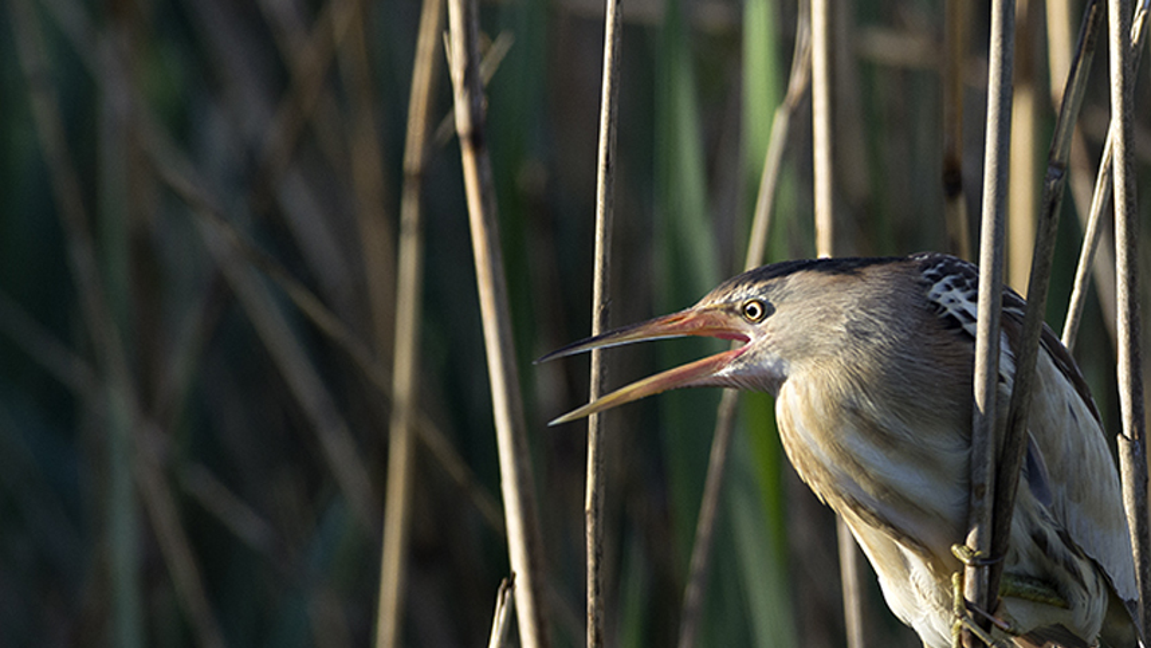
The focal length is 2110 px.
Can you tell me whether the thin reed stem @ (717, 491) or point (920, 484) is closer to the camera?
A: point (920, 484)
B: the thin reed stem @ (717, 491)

A

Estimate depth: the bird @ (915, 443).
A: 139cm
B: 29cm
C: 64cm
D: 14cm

C

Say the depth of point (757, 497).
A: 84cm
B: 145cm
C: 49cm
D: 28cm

A

